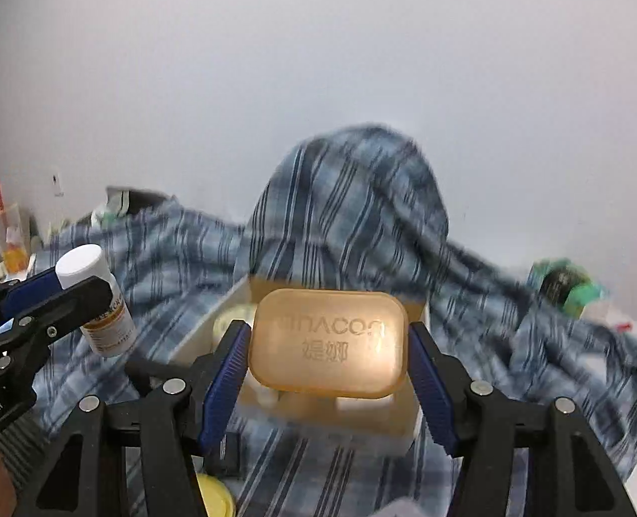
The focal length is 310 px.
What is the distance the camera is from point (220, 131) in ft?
1.726

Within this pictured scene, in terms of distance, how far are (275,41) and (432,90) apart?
0.906 feet

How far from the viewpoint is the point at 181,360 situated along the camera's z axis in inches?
11.24

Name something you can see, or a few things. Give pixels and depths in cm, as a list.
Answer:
- open cardboard box (378, 419): 23.3 cm

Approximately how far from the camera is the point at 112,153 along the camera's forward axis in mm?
611

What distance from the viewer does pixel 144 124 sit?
0.557 metres

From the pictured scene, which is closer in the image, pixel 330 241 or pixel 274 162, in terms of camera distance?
pixel 330 241

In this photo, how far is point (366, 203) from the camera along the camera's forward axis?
36.5cm

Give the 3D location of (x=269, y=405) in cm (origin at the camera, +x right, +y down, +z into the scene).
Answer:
(-4.8, 14.3, 27.4)

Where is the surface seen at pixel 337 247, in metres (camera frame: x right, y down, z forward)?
(0.023, -0.014, 0.380)

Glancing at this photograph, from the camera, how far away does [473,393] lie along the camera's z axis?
0.072 m

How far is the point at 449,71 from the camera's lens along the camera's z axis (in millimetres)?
387

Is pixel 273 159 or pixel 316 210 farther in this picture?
pixel 273 159

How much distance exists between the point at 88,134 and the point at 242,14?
531 millimetres

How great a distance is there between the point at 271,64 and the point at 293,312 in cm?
48.8

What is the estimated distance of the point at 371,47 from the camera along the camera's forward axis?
1.315 ft

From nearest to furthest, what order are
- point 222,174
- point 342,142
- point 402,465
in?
point 402,465, point 342,142, point 222,174

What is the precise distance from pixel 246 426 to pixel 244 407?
0.029m
